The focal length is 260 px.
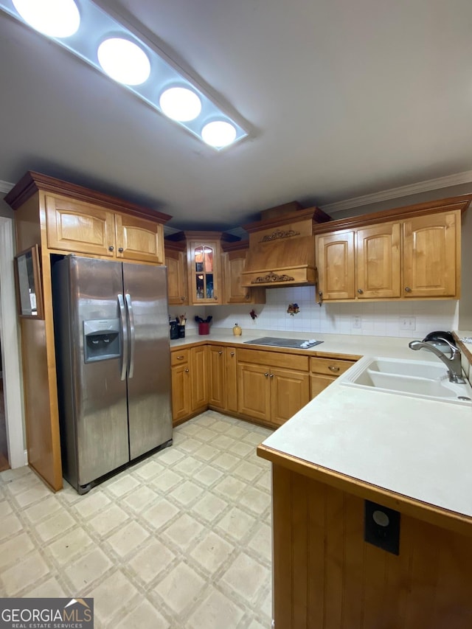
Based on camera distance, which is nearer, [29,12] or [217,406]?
[29,12]

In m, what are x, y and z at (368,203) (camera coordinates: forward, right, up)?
(2.65, 1.33, 1.11)

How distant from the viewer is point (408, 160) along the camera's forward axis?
1.97m

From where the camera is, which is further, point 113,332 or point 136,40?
point 113,332

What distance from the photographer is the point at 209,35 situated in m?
1.01

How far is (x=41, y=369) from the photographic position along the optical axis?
195cm

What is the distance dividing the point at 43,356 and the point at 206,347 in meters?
1.65

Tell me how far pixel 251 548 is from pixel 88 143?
258 cm

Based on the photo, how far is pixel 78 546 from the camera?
1489 mm

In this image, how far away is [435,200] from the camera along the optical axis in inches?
85.0

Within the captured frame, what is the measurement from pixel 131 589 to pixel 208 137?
7.91 feet

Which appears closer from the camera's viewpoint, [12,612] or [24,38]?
[24,38]

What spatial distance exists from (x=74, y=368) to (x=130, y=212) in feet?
4.38

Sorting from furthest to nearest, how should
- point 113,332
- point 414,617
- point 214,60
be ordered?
point 113,332
point 214,60
point 414,617

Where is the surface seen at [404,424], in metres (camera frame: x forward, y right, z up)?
(0.92, 0.59, -0.38)

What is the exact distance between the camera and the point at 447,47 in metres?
1.09

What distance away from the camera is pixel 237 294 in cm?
328

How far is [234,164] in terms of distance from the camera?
6.40 ft

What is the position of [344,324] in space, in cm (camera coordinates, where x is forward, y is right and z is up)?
(284, 116, -11)

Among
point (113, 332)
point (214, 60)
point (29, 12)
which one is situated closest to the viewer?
point (29, 12)

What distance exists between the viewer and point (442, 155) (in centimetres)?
191

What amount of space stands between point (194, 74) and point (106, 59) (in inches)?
14.1

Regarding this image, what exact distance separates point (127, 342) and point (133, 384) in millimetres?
369
